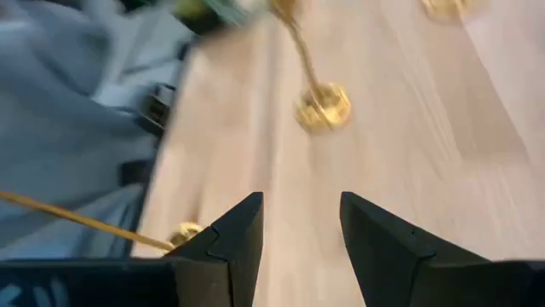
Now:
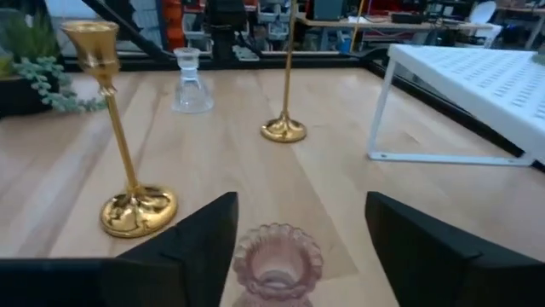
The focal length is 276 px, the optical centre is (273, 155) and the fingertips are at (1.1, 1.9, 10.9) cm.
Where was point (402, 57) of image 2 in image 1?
out of view
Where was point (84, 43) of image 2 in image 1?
out of view
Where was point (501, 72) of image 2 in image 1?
out of view
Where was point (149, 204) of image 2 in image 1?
[329, 104]
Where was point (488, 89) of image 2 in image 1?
out of view
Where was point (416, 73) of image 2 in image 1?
out of view
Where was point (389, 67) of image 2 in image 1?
out of view
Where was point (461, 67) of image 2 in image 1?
out of view
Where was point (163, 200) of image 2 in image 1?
[337, 101]
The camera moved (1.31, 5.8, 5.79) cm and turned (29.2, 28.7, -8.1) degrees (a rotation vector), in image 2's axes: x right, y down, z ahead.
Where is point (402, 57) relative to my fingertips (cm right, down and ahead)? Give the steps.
Same point in image 1: out of view, so can't triangulate
Estimated depth ≈ 27.1 cm
Right of the camera = (x − centre x) × depth ÷ focal length = (402 − 273) × 27.1 ÷ 276 = 12.7 cm
Down from the camera = (y − centre y) × depth ÷ focal length = (57 − 155) × 27.1 ÷ 276 = -9.6 cm
Offset = (right, down, depth) − fingertips = (12.7, -9.6, 27.1) − (1.1, 1.9, 10.9) = (11.6, -11.5, 16.2) cm
If I closed now, would that point be between the fingertips? no
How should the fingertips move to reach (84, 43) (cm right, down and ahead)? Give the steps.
Same point in image 1: out of view, so can't triangulate
Estimated depth ≈ 17.1 cm
Right of the camera ≈ -11.9 cm
Down from the camera ≈ -7.1 cm
Offset = (right, down, depth) − fingertips = (-11.9, -7.1, 17.1) − (1.1, 1.9, 10.9) = (-13.0, -9.0, 6.2) cm
If I closed now, would that point be between the fingertips? no
